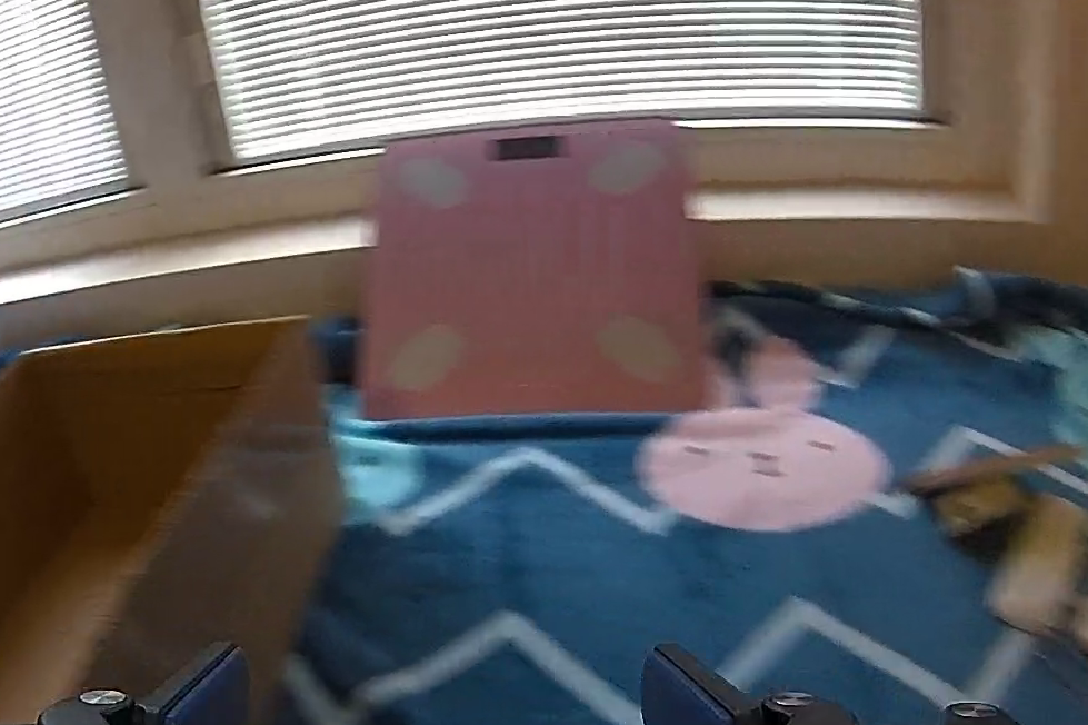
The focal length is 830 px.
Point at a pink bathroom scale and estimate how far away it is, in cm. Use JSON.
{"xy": [538, 269], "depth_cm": 61.4}
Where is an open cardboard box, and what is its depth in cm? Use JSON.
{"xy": [58, 524], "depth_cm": 53.4}
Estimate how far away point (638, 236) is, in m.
0.603
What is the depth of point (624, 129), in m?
0.631
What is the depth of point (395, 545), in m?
0.489
